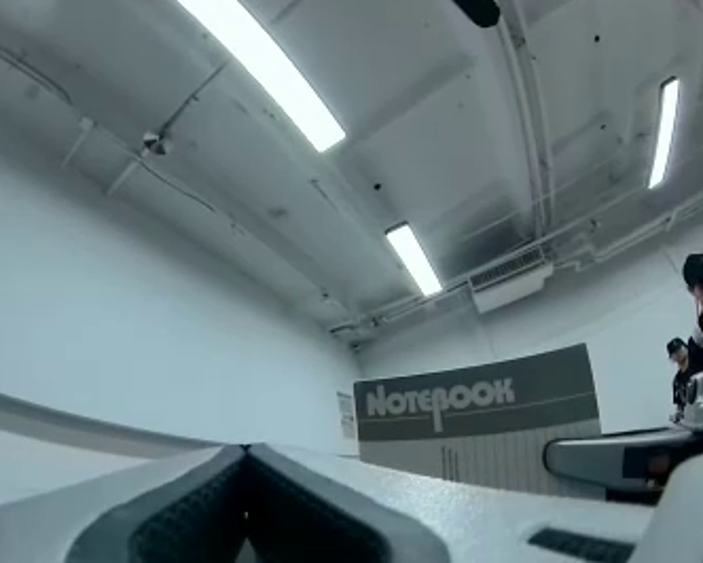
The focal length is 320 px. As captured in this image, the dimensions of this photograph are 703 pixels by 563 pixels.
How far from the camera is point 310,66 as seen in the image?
2059 millimetres

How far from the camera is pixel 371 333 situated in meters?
4.879

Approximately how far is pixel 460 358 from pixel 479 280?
3.846 ft

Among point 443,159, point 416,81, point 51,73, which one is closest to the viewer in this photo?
point 51,73

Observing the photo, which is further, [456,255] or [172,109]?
[456,255]

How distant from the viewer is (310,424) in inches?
124.64

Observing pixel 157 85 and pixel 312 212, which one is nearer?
pixel 157 85

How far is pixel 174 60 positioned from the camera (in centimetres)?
158.5

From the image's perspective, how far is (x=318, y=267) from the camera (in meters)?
3.678

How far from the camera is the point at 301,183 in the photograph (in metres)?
2.725

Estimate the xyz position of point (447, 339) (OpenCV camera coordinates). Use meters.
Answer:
(1.388, 0.811, 4.714)

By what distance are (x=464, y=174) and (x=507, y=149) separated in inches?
19.69

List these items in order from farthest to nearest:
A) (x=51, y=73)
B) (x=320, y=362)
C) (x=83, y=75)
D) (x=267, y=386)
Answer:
(x=320, y=362)
(x=267, y=386)
(x=83, y=75)
(x=51, y=73)

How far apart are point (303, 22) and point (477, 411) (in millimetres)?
2415

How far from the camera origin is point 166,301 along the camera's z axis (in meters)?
2.032

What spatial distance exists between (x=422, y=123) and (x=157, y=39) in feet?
7.011

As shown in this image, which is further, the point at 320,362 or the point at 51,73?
the point at 320,362

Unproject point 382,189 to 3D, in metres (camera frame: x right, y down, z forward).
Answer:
(0.316, -0.882, 3.143)

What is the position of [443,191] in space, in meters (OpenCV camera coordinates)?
(0.963, -0.906, 3.365)

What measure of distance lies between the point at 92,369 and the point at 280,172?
81.59 inches

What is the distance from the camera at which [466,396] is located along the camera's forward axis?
260 millimetres

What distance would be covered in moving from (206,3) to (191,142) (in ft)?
3.928

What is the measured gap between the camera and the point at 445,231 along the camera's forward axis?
12.699 feet
